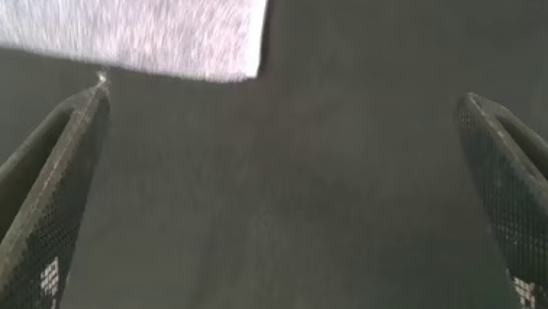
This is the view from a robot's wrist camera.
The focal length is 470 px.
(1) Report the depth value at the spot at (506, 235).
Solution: 0.106 m
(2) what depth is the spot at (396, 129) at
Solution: 0.289 m
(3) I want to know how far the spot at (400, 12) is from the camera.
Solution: 0.268 m
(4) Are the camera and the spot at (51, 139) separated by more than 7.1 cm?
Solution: yes
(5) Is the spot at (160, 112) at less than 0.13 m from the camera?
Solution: no
